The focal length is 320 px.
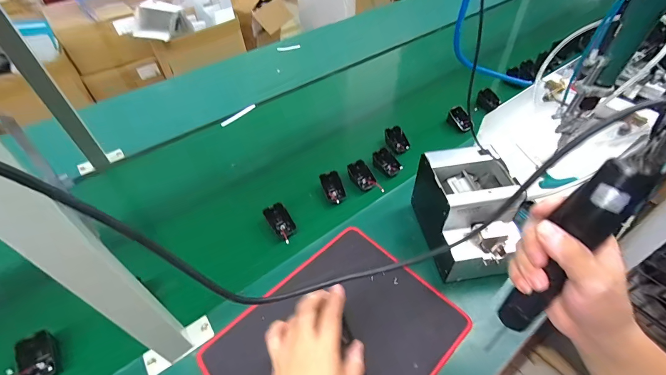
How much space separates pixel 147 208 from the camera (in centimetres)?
91.1

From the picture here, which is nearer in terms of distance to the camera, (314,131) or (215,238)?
(215,238)

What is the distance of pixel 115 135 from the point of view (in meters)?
0.91

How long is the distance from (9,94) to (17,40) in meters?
0.90

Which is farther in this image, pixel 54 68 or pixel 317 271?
pixel 54 68

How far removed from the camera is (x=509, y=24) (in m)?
1.56

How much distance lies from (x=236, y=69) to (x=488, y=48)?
1334mm

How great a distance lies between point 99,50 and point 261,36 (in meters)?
0.78

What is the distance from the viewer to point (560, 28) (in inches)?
56.47

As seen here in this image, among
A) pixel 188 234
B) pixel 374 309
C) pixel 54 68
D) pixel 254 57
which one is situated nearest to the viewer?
pixel 374 309

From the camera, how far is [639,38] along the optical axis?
1.454 ft

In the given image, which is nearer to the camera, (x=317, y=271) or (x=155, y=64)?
(x=317, y=271)

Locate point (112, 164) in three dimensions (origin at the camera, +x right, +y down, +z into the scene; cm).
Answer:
(-54.1, -5.7, 78.8)

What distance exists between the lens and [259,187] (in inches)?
45.85

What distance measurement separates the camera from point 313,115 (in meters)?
1.18

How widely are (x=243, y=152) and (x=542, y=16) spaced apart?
1454 mm

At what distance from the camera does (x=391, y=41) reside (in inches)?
40.10

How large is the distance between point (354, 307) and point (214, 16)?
1449mm

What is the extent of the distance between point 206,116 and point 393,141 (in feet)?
2.23

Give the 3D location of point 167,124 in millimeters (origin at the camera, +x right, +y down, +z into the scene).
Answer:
(-529, -201, 1028)

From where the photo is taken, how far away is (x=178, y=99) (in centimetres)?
105.1

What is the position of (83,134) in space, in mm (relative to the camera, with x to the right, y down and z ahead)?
(-552, -117, 711)

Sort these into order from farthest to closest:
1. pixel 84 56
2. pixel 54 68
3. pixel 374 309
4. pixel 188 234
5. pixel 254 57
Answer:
pixel 84 56 > pixel 54 68 > pixel 254 57 > pixel 188 234 > pixel 374 309
